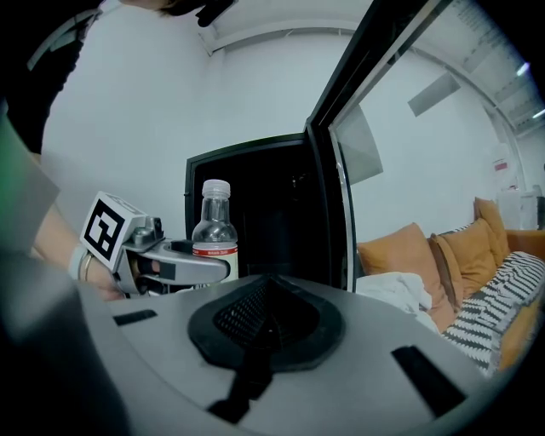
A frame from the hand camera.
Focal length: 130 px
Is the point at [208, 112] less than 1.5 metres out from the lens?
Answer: yes
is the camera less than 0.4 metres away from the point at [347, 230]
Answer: yes
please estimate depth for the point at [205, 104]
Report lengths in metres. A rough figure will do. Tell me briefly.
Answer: 0.71 metres from the camera.
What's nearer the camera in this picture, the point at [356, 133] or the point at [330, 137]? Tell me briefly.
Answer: It looks like the point at [356, 133] is nearer.
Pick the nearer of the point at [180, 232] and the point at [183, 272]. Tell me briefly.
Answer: I'd say the point at [183, 272].
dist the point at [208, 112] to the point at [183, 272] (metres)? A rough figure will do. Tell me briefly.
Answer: Looks like 1.03 metres.
